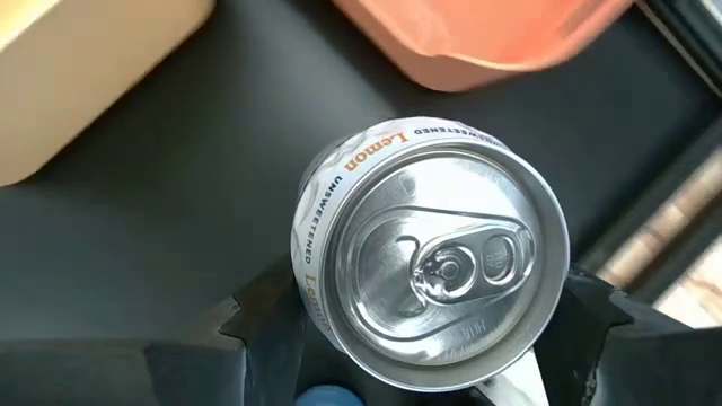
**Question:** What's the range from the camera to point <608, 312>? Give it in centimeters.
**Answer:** Approximately 6.8 centimeters

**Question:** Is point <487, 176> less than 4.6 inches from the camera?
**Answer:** Yep

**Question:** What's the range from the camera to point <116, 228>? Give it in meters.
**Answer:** Approximately 0.284 meters

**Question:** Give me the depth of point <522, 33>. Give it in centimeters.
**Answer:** Approximately 29.3 centimeters

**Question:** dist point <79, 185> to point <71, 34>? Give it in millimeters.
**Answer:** Approximately 136 millimeters

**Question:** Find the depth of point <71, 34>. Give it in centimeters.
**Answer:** Approximately 18.9 centimeters

